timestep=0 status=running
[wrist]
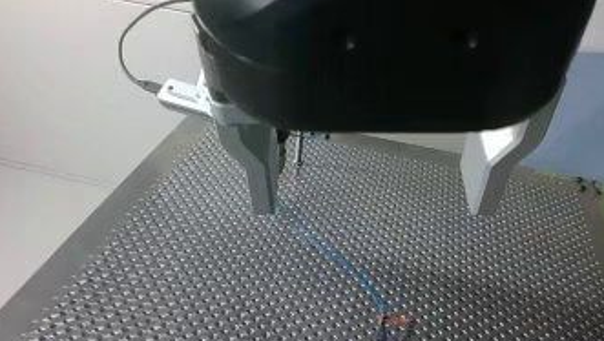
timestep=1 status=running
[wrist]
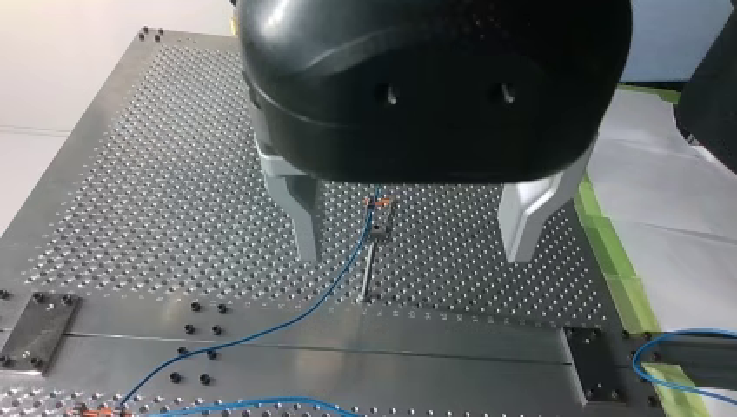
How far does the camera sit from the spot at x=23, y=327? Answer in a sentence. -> From where the picture was taken, the spot at x=23, y=327 is about 56.9 centimeters away.
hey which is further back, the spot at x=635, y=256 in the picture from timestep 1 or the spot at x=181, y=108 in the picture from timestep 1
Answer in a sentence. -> Of the spot at x=635, y=256 in the picture from timestep 1 and the spot at x=181, y=108 in the picture from timestep 1, the camera is farther from the spot at x=181, y=108 in the picture from timestep 1.
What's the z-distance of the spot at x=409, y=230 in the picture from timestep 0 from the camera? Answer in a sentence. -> The distance from the camera to the spot at x=409, y=230 in the picture from timestep 0 comes out to 87.8 centimeters.
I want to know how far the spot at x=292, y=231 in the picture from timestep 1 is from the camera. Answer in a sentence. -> The spot at x=292, y=231 in the picture from timestep 1 appears at a camera distance of 71.8 centimeters.
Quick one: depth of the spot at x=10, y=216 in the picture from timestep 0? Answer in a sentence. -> Relative to the camera, the spot at x=10, y=216 in the picture from timestep 0 sits at a depth of 187.5 centimeters.
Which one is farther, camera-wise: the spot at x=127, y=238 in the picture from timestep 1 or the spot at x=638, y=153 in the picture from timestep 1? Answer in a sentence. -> Measured from the camera, the farther of the spot at x=127, y=238 in the picture from timestep 1 and the spot at x=638, y=153 in the picture from timestep 1 is the spot at x=638, y=153 in the picture from timestep 1.
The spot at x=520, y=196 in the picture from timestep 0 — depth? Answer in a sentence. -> The spot at x=520, y=196 in the picture from timestep 0 sits 99.3 centimeters from the camera.
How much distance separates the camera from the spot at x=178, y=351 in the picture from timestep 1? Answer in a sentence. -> The z-distance from the camera to the spot at x=178, y=351 in the picture from timestep 1 is 57.6 centimeters.
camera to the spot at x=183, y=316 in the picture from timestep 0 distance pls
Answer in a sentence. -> From the lens, the spot at x=183, y=316 in the picture from timestep 0 is about 69.4 centimeters away.
